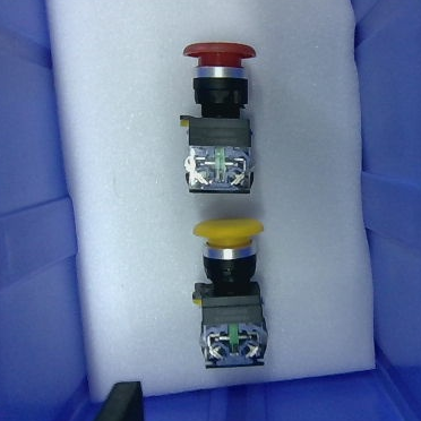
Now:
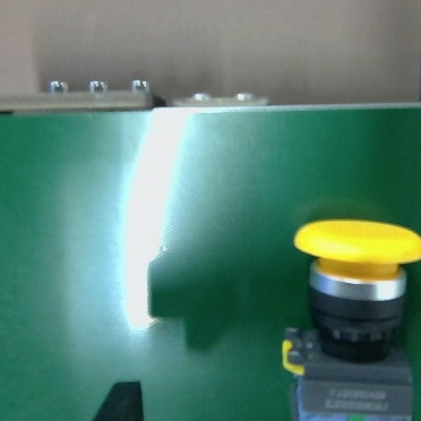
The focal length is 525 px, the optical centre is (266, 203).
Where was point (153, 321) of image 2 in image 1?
out of view
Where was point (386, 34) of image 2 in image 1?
out of view
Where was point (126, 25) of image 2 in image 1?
out of view
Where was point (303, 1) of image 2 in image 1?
out of view
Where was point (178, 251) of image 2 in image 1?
out of view
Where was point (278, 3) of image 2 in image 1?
out of view
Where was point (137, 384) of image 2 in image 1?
on the gripper
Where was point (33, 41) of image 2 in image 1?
out of view
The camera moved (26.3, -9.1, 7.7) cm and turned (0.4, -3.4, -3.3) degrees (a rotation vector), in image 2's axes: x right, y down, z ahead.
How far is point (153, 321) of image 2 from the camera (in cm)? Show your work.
In image 1: out of view, so can't triangulate
Estimated depth ≈ 18.7 cm
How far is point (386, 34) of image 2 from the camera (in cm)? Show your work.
In image 1: out of view, so can't triangulate
Estimated depth ≈ 24.0 cm
